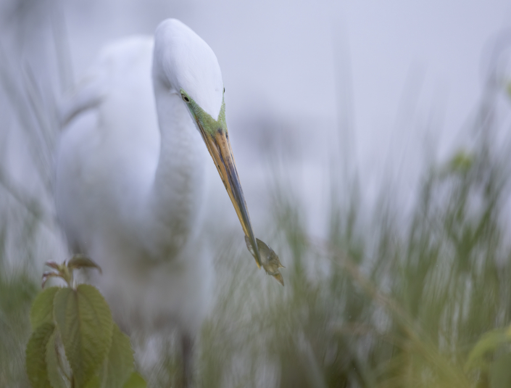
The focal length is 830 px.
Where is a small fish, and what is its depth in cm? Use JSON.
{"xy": [267, 259], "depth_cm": 56.9}
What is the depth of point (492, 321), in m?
0.77
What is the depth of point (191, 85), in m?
0.63
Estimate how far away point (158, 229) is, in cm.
81.0
